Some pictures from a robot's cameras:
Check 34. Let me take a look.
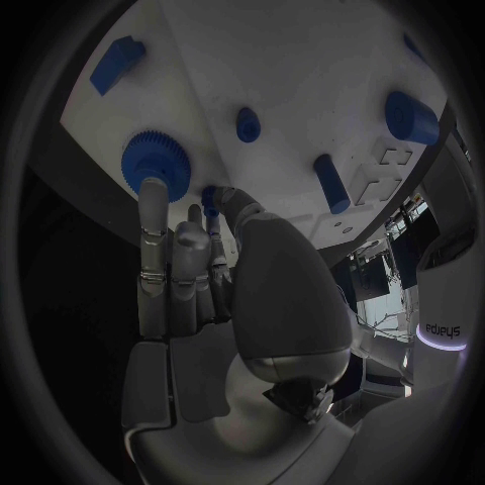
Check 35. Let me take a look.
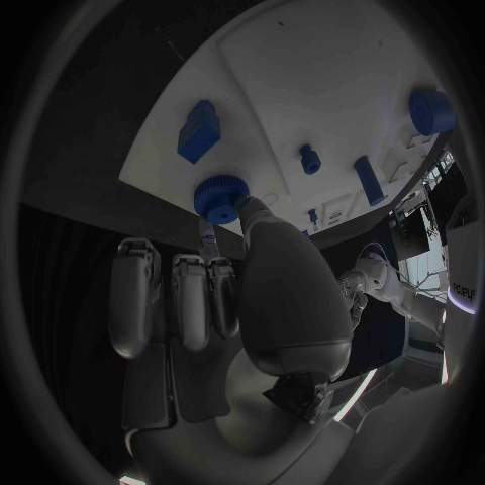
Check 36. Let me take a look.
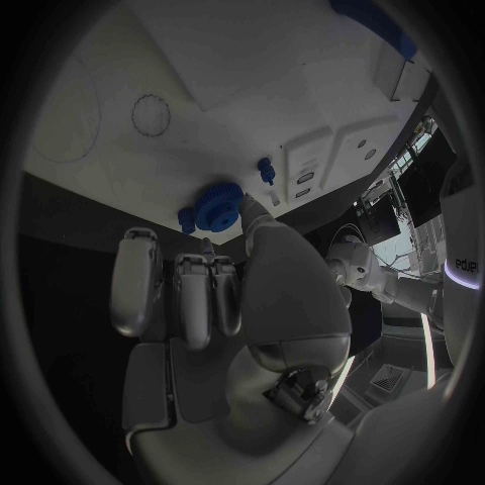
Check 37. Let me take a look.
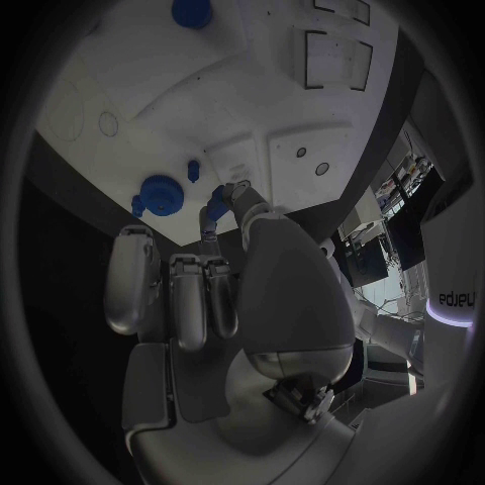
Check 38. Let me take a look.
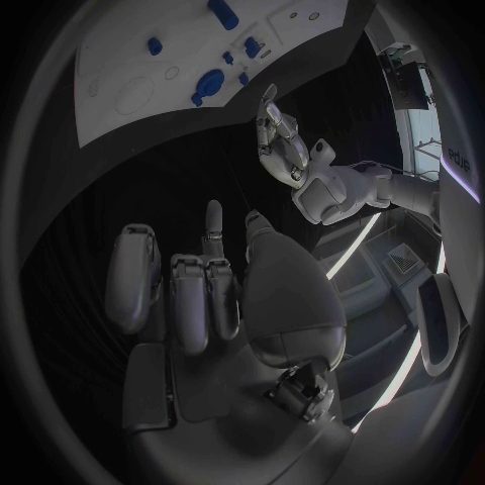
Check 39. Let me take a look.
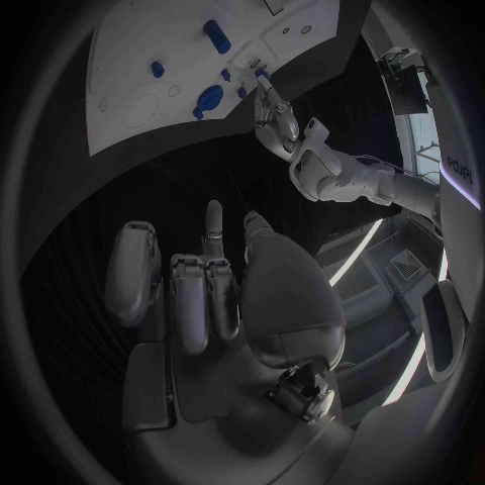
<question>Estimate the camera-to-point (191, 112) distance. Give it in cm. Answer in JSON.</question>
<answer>{"answer_cm": 24.4}</answer>
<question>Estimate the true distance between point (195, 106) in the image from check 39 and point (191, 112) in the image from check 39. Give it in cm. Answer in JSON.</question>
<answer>{"answer_cm": 1.7}</answer>
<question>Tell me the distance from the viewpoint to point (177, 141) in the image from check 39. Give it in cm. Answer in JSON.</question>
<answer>{"answer_cm": 32.8}</answer>
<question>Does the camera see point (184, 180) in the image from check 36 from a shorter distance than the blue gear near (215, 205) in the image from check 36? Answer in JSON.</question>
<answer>{"answer": true}</answer>
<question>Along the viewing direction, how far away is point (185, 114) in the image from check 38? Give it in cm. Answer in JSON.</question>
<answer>{"answer_cm": 26.3}</answer>
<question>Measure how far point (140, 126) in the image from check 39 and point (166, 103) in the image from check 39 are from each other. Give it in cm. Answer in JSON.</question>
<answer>{"answer_cm": 5.8}</answer>
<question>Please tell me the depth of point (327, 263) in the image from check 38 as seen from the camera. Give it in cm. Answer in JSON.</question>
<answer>{"answer_cm": 222.8}</answer>
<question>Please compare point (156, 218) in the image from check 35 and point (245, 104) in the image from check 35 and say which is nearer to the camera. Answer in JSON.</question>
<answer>{"answer": "point (245, 104) in the image from check 35"}</answer>
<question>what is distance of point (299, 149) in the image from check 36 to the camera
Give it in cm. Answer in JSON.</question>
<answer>{"answer_cm": 10.8}</answer>
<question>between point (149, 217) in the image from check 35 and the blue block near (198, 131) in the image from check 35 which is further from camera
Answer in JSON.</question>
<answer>{"answer": "point (149, 217) in the image from check 35"}</answer>
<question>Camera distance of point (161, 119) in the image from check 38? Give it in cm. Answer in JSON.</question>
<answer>{"answer_cm": 21.5}</answer>
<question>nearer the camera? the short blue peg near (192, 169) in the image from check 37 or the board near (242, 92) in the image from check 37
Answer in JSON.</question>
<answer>{"answer": "board"}</answer>
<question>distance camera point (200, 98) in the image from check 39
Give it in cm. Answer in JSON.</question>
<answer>{"answer_cm": 21.1}</answer>
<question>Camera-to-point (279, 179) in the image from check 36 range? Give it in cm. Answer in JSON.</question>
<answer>{"answer_cm": 15.7}</answer>
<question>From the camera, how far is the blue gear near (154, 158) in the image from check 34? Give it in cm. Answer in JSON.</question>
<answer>{"answer_cm": 8.0}</answer>
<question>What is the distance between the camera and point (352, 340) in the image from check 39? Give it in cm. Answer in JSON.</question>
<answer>{"answer_cm": 170.6}</answer>
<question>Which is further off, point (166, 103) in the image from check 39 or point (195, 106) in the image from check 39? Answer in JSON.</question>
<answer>{"answer": "point (195, 106) in the image from check 39"}</answer>
